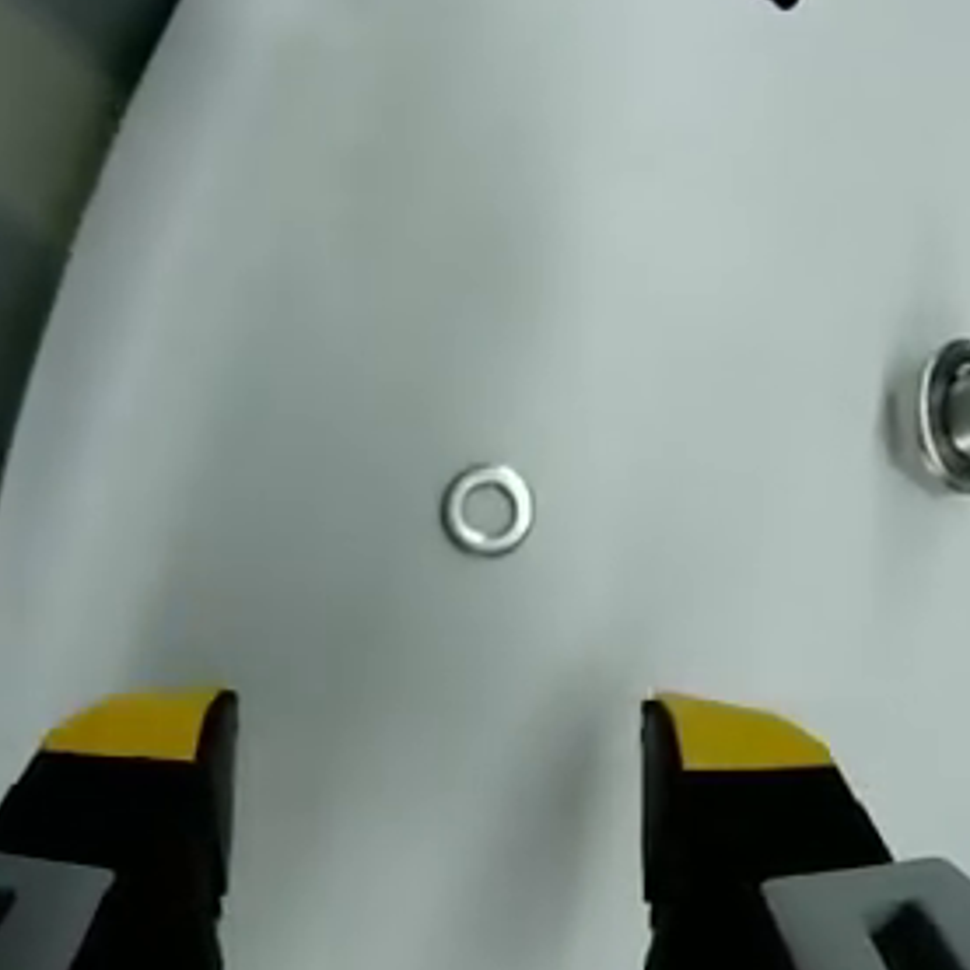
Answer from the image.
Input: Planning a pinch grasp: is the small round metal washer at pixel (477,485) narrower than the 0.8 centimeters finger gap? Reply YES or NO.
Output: NO
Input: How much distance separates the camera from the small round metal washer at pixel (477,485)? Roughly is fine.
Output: 16 centimeters or so.
